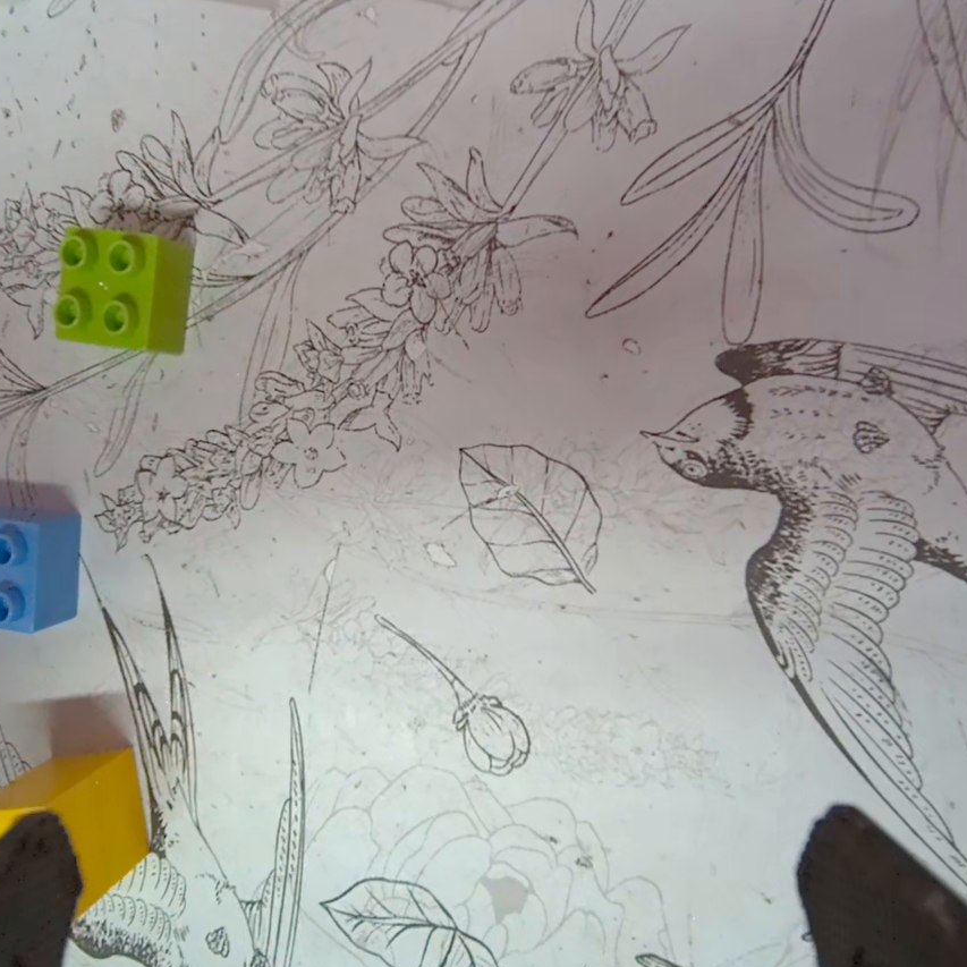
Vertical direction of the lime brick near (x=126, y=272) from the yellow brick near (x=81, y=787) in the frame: up
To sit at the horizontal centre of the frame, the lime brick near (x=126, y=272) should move right.
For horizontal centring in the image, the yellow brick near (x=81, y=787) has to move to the right.
